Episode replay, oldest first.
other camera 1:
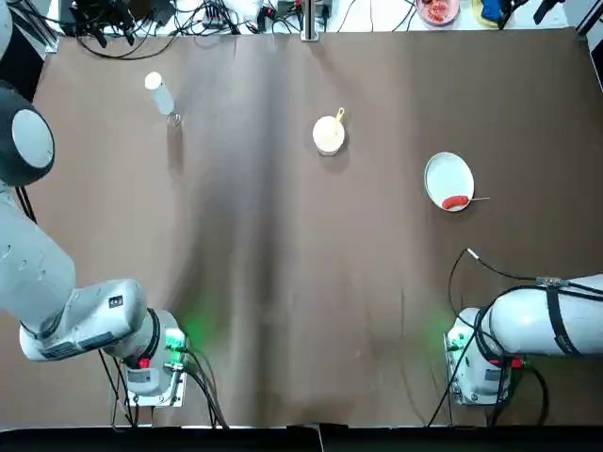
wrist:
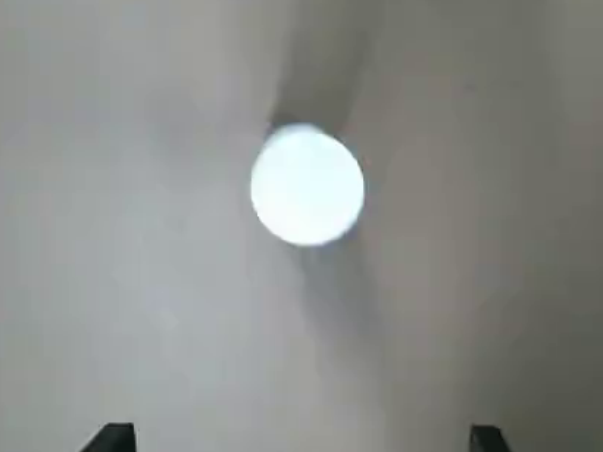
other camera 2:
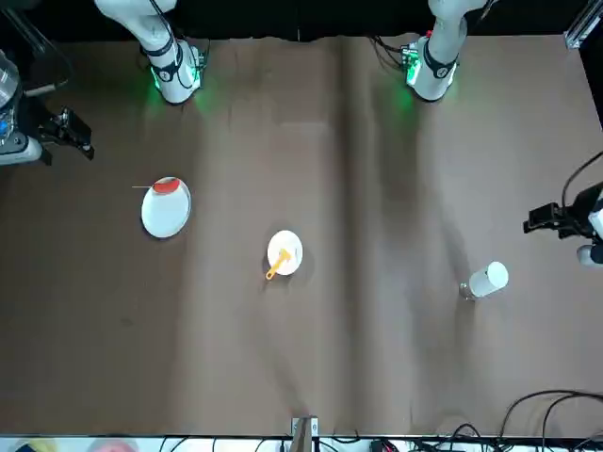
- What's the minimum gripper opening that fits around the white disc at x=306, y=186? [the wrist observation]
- 6.2 cm
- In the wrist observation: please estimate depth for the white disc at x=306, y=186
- 30.2 cm
